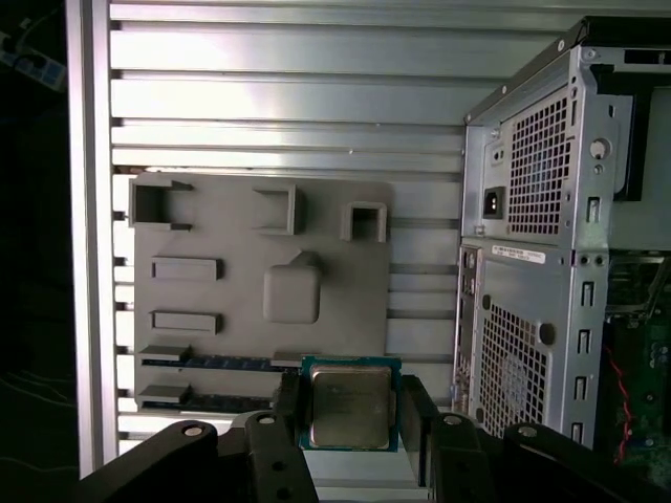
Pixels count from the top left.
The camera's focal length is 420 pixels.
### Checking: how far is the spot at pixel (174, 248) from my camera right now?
354 mm

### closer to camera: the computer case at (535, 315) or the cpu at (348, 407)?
The cpu

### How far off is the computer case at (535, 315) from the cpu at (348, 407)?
122 mm

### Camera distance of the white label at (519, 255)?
237 mm

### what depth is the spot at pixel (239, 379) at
363 mm

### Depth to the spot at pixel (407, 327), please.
364 mm

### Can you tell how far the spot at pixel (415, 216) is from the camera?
356 mm

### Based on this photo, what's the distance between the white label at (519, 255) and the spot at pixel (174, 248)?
269 mm

